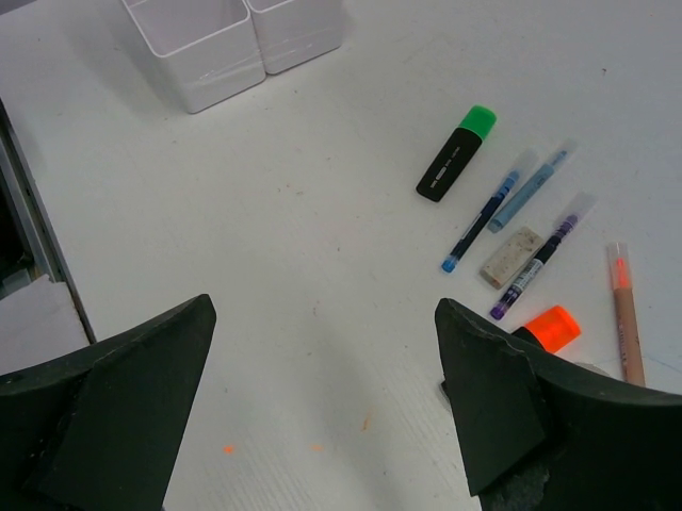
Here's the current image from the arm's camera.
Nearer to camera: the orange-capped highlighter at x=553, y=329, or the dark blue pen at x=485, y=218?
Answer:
The orange-capped highlighter
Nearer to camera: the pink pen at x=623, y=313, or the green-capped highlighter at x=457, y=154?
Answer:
The pink pen
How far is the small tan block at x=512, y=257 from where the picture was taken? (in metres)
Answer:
0.322 metres
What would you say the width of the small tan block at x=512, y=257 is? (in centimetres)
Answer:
2.1 centimetres
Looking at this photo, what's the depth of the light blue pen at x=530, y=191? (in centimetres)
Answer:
35.0 centimetres
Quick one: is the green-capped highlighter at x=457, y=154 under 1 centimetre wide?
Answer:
No
